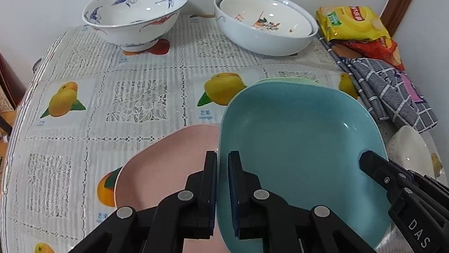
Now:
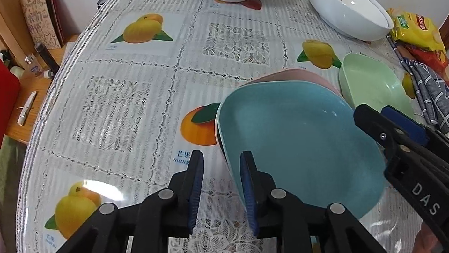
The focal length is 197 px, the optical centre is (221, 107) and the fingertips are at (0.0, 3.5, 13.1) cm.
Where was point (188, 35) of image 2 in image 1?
[98, 101]
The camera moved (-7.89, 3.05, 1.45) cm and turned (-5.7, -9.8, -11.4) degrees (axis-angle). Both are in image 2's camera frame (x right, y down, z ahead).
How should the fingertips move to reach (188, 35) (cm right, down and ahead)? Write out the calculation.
In image 1: (98, 101)
Lens distortion: too large to triangulate
Depth by eye ≈ 24.0 cm
Right of the camera ≈ -4.2 cm
Down from the camera ≈ -9.3 cm
Offset = (right, down, depth) - fingertips = (-4.2, -9.3, 24.0) - (0.0, 3.5, 13.1) = (-4.2, -12.8, 10.9) cm
Between the fingers? no
